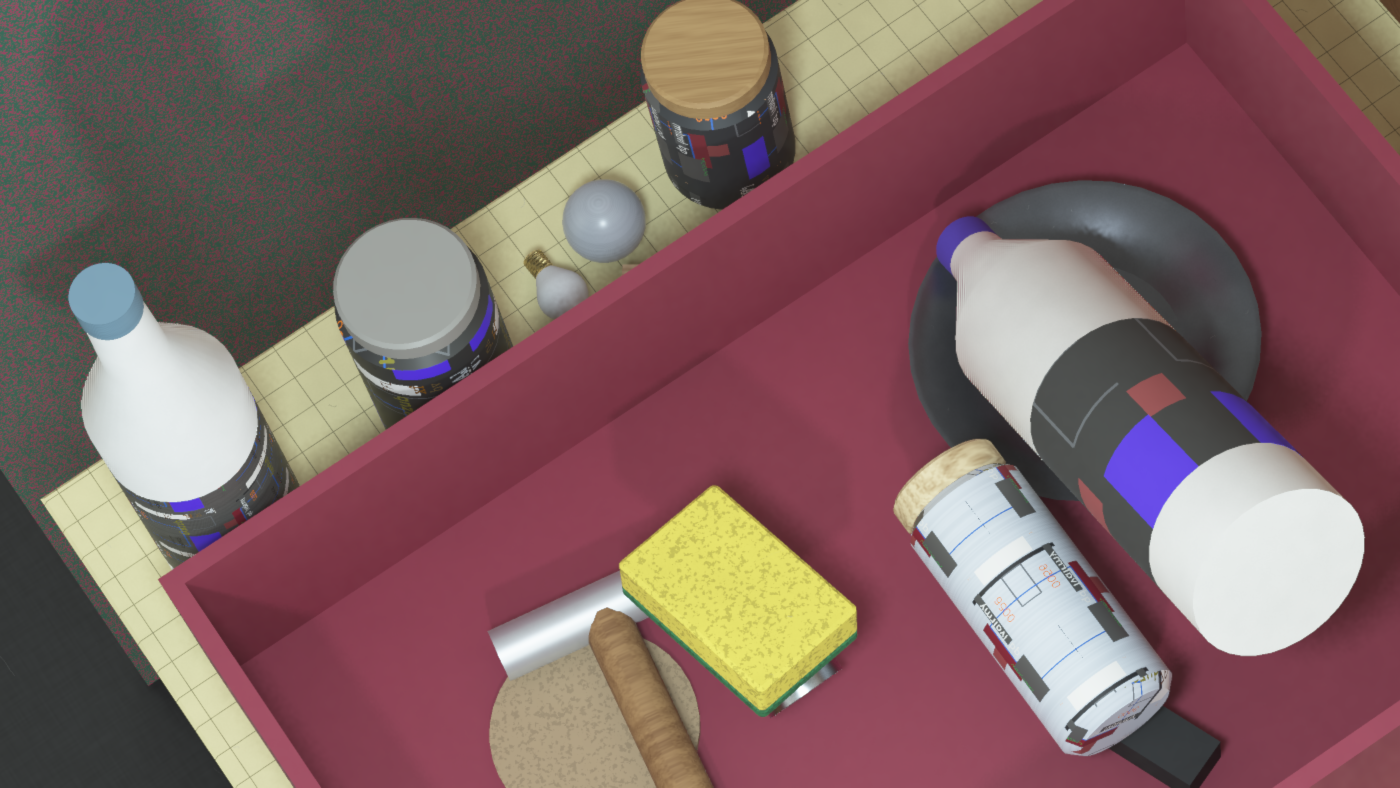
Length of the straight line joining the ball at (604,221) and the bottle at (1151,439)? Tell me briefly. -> Looks like 36 centimetres.
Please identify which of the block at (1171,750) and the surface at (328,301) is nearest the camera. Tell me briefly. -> Pretty sure it's the block at (1171,750).
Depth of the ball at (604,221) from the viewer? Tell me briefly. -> Around 224 centimetres.
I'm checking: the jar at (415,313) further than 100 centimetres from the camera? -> Yes.
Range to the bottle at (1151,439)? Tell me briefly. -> I'd say 201 centimetres.
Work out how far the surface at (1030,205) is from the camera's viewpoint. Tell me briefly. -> The camera is 223 centimetres from the surface at (1030,205).
